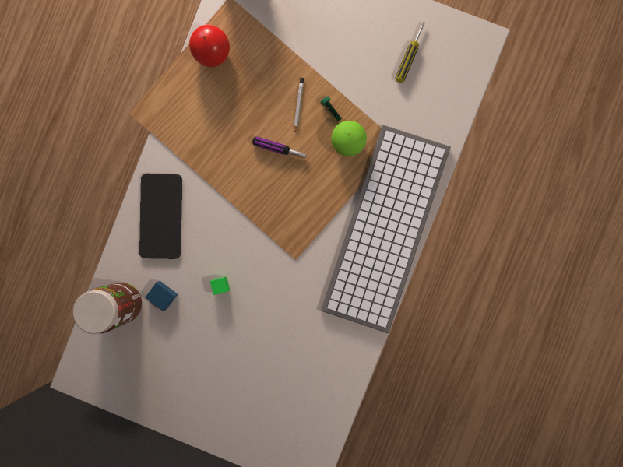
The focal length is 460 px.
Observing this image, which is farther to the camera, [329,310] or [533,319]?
[533,319]

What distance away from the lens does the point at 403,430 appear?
5.026ft

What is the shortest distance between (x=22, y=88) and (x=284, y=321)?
1343mm

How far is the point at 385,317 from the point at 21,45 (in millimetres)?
1552

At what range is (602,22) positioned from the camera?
1512 mm

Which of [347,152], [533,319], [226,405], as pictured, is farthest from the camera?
[533,319]

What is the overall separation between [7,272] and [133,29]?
3.034 ft

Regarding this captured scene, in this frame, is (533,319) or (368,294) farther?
(533,319)

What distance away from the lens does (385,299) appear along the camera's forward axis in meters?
0.837

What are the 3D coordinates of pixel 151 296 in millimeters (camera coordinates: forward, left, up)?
(846, 292, -116)

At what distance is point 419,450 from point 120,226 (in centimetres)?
121.7

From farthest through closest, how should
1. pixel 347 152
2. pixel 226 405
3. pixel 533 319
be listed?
pixel 533 319
pixel 226 405
pixel 347 152

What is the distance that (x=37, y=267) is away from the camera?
5.148ft

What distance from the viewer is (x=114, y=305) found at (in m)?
0.761

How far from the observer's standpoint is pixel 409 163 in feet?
2.743

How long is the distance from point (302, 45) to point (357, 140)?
22.0cm

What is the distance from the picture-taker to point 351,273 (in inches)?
33.16

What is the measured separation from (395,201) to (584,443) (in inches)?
49.13

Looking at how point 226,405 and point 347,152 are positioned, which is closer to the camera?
point 347,152

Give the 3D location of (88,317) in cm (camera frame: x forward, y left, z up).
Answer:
(75.8, 36.5, -13.8)

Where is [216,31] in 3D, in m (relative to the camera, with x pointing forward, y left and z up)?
(0.802, 0.165, 0.350)

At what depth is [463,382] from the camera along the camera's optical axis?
5.006ft

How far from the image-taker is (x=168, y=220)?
85.8 cm
